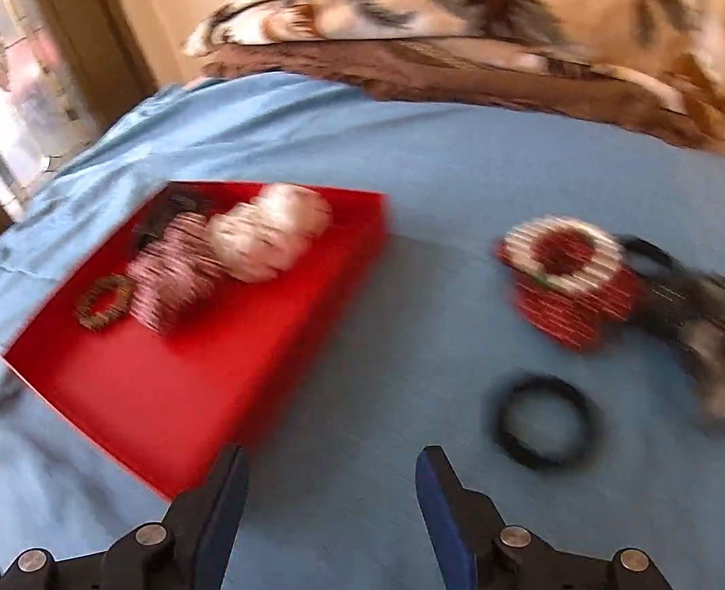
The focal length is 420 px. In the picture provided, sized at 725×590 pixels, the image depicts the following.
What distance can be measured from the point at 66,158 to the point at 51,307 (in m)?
0.906

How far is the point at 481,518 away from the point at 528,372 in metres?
0.150

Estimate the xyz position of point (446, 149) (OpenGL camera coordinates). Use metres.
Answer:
(0.083, 0.143, -0.391)

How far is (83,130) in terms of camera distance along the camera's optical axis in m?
0.917

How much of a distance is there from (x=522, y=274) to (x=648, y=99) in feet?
1.142

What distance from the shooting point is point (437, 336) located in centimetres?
24.0

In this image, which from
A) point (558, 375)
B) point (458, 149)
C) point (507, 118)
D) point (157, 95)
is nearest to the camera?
point (558, 375)

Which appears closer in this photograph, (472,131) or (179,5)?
(472,131)

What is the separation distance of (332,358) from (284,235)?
3.43 inches

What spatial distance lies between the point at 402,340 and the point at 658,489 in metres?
0.167

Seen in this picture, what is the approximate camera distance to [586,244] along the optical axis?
0.241 m

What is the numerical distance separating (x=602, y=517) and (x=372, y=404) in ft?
0.433

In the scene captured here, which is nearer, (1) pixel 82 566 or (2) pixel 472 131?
(1) pixel 82 566

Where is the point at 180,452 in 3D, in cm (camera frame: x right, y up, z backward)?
(-10.1, -8.6, -20.6)

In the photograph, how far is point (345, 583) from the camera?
0.148 m

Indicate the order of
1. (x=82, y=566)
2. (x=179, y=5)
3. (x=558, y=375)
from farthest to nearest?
(x=179, y=5) → (x=558, y=375) → (x=82, y=566)

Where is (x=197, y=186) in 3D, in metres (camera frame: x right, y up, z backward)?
(-0.151, 0.104, -0.361)

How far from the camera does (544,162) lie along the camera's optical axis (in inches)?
13.96

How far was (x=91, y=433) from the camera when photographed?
220 millimetres

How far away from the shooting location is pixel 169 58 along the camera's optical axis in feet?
3.481

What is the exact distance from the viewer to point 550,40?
0.370m

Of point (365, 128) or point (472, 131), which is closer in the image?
point (472, 131)

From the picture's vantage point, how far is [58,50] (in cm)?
76.2
